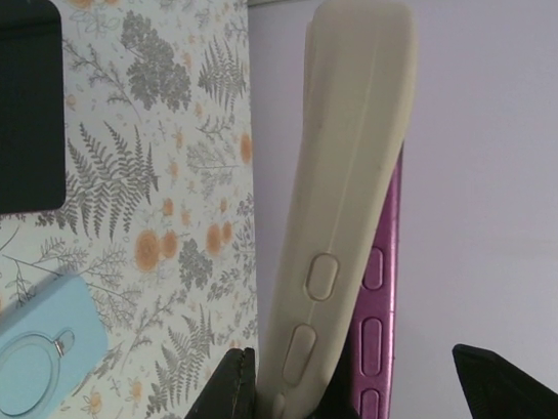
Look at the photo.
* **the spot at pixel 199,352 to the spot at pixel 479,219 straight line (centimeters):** 45.1
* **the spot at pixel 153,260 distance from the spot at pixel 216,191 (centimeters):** 16.3
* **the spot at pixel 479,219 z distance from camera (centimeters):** 67.4
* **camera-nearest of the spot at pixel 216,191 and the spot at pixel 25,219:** spot at pixel 25,219
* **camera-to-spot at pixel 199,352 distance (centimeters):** 53.0
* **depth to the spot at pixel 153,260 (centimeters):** 44.0
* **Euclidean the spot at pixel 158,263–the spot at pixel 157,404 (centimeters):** 14.2
